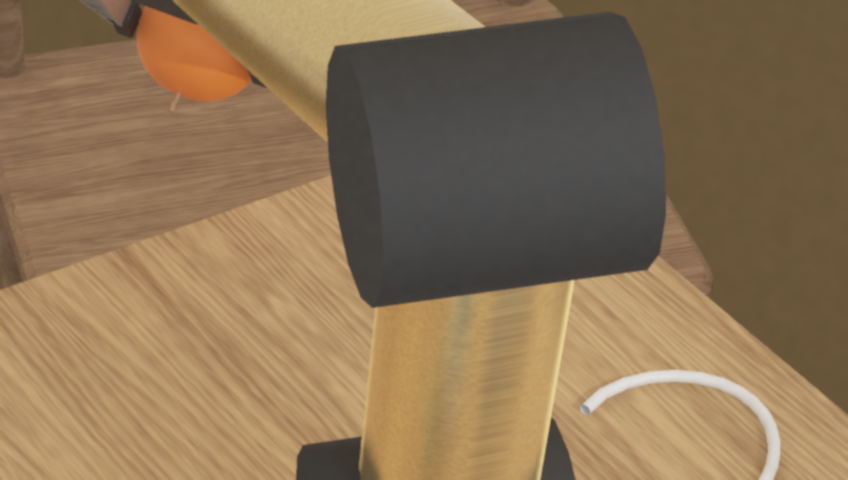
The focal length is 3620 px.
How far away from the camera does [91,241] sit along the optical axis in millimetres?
2420

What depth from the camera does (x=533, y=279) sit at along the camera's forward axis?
113.2cm

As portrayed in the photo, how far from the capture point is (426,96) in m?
1.101

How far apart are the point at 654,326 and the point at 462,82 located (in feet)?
2.022

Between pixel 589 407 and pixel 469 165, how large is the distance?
0.563 metres

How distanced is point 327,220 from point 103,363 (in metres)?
0.155

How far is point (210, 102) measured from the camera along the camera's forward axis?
256.1cm

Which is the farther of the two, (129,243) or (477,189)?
(129,243)

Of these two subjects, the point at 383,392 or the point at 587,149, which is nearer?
the point at 587,149

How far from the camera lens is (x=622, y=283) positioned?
1736 mm

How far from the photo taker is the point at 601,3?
3.560m

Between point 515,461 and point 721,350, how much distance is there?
0.476m

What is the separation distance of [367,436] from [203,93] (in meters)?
0.526

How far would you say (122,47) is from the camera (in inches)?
103.19

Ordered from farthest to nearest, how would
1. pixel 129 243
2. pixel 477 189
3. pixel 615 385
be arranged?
pixel 129 243
pixel 615 385
pixel 477 189

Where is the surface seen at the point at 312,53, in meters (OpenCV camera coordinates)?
(-0.037, -0.062, 1.195)

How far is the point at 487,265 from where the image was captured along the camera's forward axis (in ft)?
3.658

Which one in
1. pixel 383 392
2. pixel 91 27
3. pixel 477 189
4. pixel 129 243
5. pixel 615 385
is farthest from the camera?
pixel 91 27

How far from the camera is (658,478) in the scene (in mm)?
1613

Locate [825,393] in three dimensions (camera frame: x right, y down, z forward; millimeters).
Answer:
(337, 129, 3043)

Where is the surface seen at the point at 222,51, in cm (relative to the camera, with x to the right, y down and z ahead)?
(-9.6, -9.0, 173.1)

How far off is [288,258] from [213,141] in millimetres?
776
